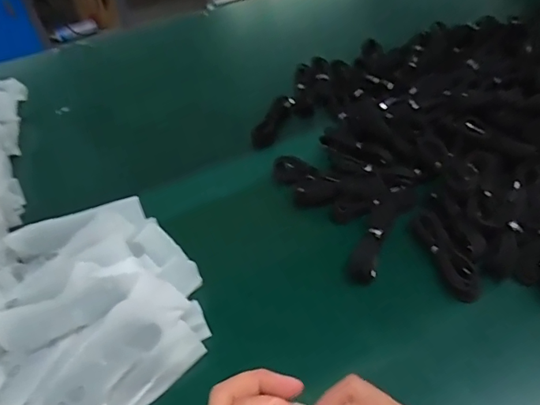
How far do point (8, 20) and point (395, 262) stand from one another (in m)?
2.046

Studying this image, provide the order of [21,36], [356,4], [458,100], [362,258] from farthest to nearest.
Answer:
[21,36]
[356,4]
[458,100]
[362,258]

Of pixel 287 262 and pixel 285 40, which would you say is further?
pixel 285 40

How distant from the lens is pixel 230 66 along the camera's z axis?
7.554 feet

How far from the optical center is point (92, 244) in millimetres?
525

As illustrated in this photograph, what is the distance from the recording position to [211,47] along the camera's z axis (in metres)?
2.263

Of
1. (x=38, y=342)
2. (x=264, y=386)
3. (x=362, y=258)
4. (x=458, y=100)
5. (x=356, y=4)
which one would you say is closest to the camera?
(x=264, y=386)

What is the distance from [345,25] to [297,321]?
1.593 meters

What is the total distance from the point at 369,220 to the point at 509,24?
51.1 centimetres

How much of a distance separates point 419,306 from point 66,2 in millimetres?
2290

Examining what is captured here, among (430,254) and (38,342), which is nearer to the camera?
(38,342)

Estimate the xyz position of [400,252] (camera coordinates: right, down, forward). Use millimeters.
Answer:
(149, 57, 530)

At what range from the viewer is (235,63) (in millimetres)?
2281

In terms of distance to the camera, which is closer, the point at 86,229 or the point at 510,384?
the point at 510,384

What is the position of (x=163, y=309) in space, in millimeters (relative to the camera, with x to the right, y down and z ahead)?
(-102, 103, 445)

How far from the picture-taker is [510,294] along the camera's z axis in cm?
50.0

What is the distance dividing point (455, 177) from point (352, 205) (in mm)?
131

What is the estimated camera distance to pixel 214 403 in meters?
0.287

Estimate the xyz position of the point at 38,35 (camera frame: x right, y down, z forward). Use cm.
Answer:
(-100.0, -72.1, 200.3)

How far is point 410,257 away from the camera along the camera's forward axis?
0.528 meters

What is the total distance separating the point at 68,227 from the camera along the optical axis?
1.741 ft

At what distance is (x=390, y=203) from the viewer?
0.578 meters

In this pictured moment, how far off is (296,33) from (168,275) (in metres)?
1.734
